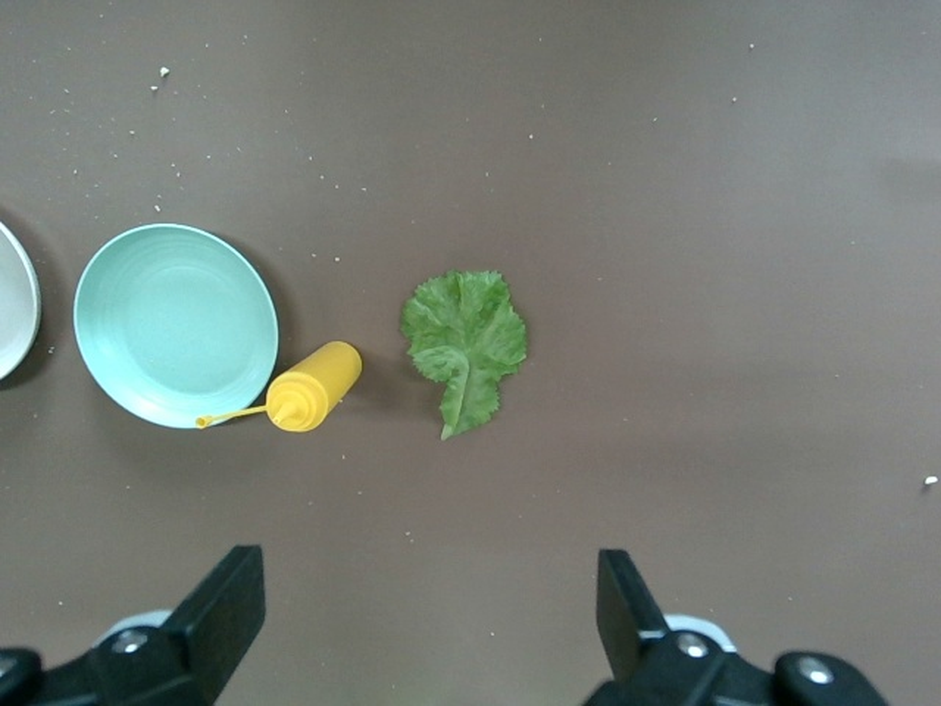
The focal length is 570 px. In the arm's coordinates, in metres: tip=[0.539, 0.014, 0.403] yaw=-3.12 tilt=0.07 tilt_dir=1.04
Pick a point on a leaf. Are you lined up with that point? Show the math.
Leaf: pixel (462, 327)
Going straight down, the gripper lands at: (473, 347)
Gap right in the image ≈ -0.011 m
Gap up in the image ≈ 0.019 m
Image right, in the arm's axes = (cos(yaw), sin(yaw)) = (cos(-3.12), sin(-3.12)) = (-1.000, -0.022)
Image up, in the arm's axes = (-sin(yaw), cos(yaw)) = (0.022, -1.000)
Move = gap right × image right + gap up × image up = -0.011 × (-1.000, -0.022) + 0.019 × (0.022, -1.000) = (0.011, -0.019) m
Target = tip + move = (0.539, 0.014) + (0.011, -0.019) = (0.550, -0.005) m
Distance to move = √(0.011² + (-0.019)²) = 0.022 m
Lined up (within 0.02 m)? 0.022 ≥ 0.02, so no
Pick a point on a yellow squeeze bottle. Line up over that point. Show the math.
Yellow squeeze bottle: pixel (302, 396)
Going straight down, the gripper lands at: (473, 347)
Gap right in the image ≈ -0.122 m
Gap up in the image ≈ -0.013 m
Image right, in the arm's axes = (cos(yaw), sin(yaw)) = (cos(-3.12), sin(-3.12)) = (-1.000, -0.022)
Image up, in the arm's axes = (-sin(yaw), cos(yaw)) = (0.022, -1.000)
Move = gap right × image right + gap up × image up = -0.122 × (-1.000, -0.022) + (-0.013) × (0.022, -1.000) = (0.122, 0.016) m
Target = tip + move = (0.539, 0.014) + (0.122, 0.016) = (0.661, 0.030) m
Distance to move = √(0.122² + 0.016²) = 0.123 m
Lined up to begin with (within 0.02 m)? 0.123 ≥ 0.02, so no
